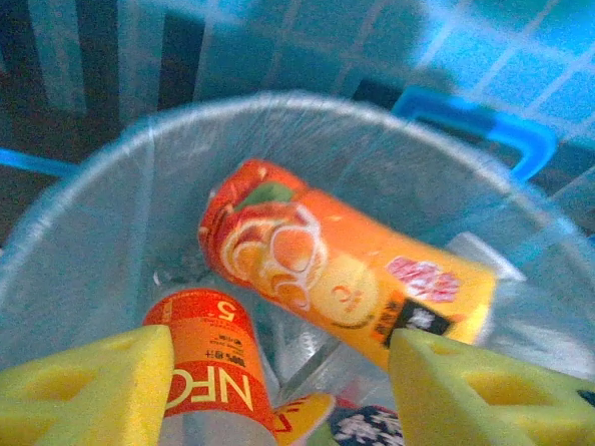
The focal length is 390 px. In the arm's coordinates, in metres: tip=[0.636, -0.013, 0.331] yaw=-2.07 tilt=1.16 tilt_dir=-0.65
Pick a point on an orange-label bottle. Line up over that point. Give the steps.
Orange-label bottle: pixel (335, 266)
Spot straight below the gripper: (247, 379)
Error right in the image ~ 0.037 m
Error up in the image ~ 0.049 m
Image right, in the arm's axes = (cos(yaw), sin(yaw)) = (cos(-2.07), sin(-2.07)) = (-0.479, -0.878)
Image up, in the arm's axes = (-sin(yaw), cos(yaw)) = (0.878, -0.479)
Move = error right * image right + error up * image up = 0.037 * (-0.479, -0.878) + 0.049 * (0.878, -0.479) = (0.025, -0.056) m
Target = tip + move = (0.636, -0.013) + (0.025, -0.056) = (0.661, -0.069) m
Length of the move = sqrt(0.025**2 + (-0.056)**2) = 0.061 m
Lined up to begin with (within 0.02 m)? 0.061 >= 0.02, so no
